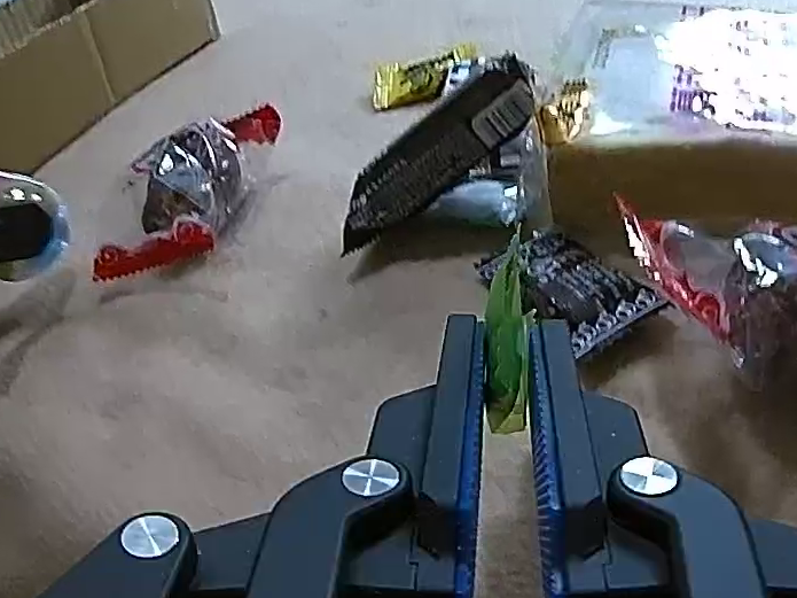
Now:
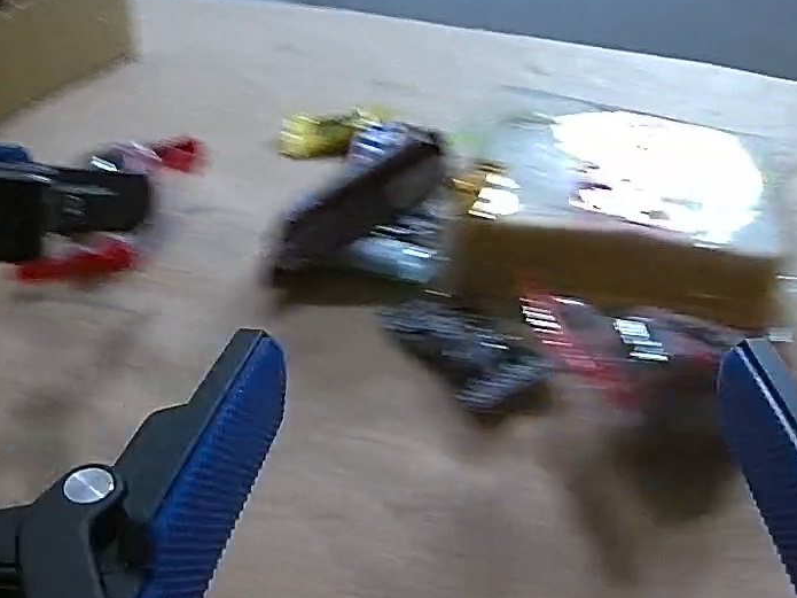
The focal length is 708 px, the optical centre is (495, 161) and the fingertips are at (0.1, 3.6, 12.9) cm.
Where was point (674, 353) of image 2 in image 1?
[793, 272]
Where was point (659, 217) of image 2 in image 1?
[769, 120]
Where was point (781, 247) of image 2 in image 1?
out of view
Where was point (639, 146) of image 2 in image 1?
[742, 46]
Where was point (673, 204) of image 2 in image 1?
[783, 104]
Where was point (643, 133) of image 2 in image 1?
[746, 31]
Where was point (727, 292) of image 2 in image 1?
out of view
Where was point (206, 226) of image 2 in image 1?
[290, 194]
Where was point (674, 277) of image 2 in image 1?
[792, 185]
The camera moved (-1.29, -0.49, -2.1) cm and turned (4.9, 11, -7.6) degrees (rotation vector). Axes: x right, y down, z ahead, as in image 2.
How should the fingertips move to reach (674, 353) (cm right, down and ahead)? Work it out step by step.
Same point in image 1: (793, 272)
Lens distortion: too large to triangulate
Depth ≈ 16.6 cm
Right of the camera ≈ 4.4 cm
Down from the camera ≈ 4.7 cm
From the fingertips = (right, down, depth) - fingertips = (4.4, 4.7, 16.6) - (0.1, 3.6, 12.9) = (4.3, 1.1, 3.7) cm
Is that point where the fingertips would close? no
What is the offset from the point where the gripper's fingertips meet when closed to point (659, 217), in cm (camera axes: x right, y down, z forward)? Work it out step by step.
Same point in image 1: (769, 120)
Lens distortion: too large to triangulate
Depth ≈ 21.4 cm
Right of the camera = (x - centre x) × depth / focal length = (659 - 495) × 21.4 / 708 = 5.0 cm
Down from the camera = (y - centre y) × depth / focal length = (217 - 161) × 21.4 / 708 = 1.7 cm
From the fingertips = (right, down, depth) - fingertips = (5.0, 1.7, 21.4) - (0.1, 3.6, 12.9) = (4.9, -1.9, 8.5) cm
Is that point where the fingertips would close? no
